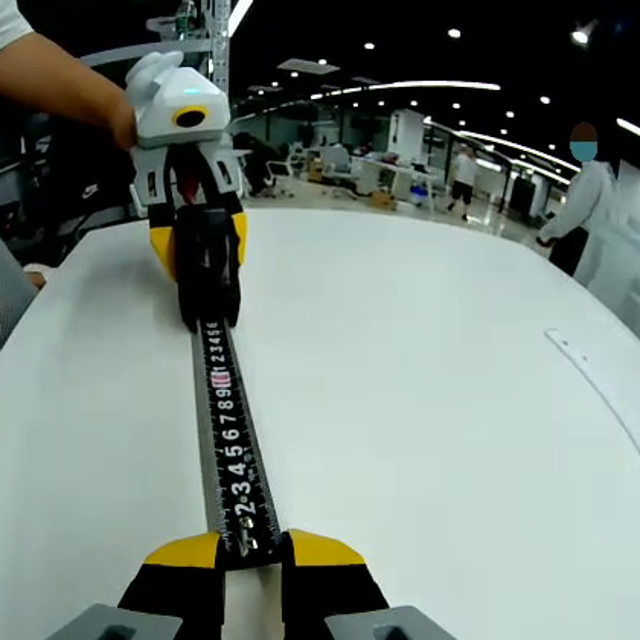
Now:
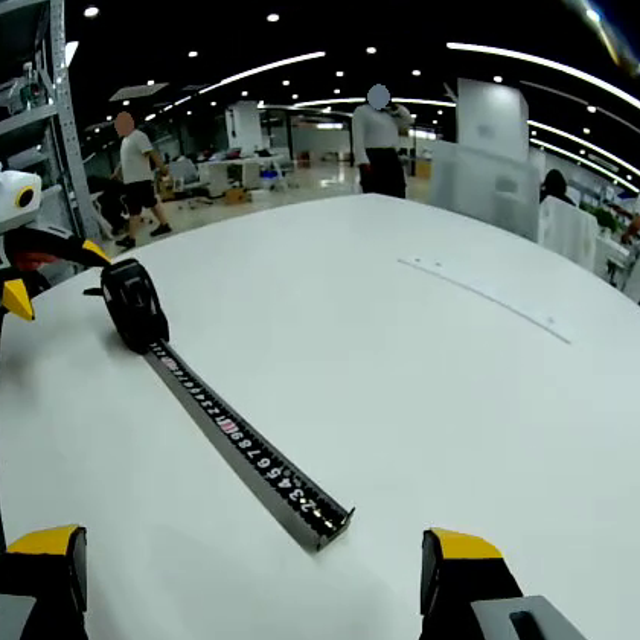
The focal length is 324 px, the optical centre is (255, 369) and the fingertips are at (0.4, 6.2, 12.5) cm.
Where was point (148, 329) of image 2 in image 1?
[209, 299]
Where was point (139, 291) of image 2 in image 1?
[210, 248]
